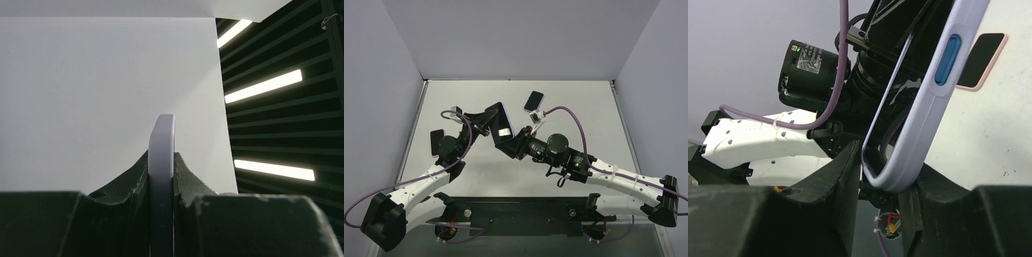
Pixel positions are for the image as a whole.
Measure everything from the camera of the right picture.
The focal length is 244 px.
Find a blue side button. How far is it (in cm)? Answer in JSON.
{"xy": [947, 59], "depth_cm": 8.3}
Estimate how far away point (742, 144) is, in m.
0.332
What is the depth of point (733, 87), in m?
0.566
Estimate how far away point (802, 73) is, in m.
0.242
